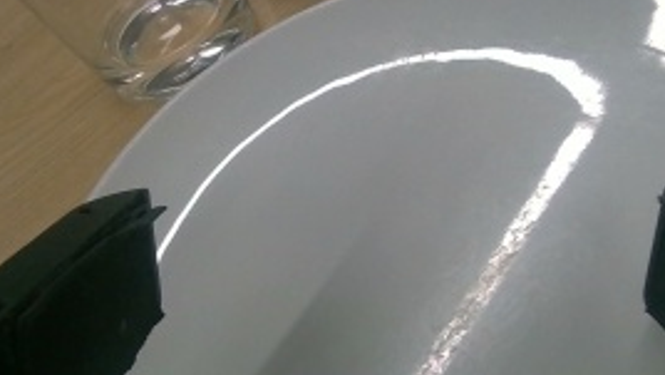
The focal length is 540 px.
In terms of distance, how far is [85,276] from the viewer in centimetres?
7.2

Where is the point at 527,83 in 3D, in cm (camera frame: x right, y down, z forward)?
(5.3, -2.9, 14.5)

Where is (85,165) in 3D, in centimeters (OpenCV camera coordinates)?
(-8.8, -0.8, 19.3)

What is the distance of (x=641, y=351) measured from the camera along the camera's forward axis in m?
0.11

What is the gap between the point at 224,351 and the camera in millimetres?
130

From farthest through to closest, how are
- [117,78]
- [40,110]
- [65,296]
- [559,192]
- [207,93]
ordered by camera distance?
[40,110]
[117,78]
[207,93]
[559,192]
[65,296]

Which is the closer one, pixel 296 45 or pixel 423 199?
pixel 423 199

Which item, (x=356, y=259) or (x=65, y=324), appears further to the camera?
(x=356, y=259)

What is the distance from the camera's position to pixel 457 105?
0.15 meters

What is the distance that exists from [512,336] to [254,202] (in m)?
0.07

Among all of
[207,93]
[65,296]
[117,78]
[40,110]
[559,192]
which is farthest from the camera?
[40,110]

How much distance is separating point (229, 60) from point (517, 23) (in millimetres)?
85

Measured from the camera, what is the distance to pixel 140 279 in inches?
3.37

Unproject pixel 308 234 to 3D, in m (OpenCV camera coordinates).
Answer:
(-0.006, 0.012, 0.141)

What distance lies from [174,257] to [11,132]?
11.8 centimetres

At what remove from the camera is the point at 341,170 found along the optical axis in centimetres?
14.9

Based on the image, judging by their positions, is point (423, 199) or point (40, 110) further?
point (40, 110)

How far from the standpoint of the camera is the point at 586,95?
138 millimetres

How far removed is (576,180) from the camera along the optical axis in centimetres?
13.0

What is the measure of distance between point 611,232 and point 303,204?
0.249 ft

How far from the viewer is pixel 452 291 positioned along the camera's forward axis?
12.4cm

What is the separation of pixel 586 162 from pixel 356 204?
0.192 ft

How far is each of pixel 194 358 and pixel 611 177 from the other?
10.9 cm
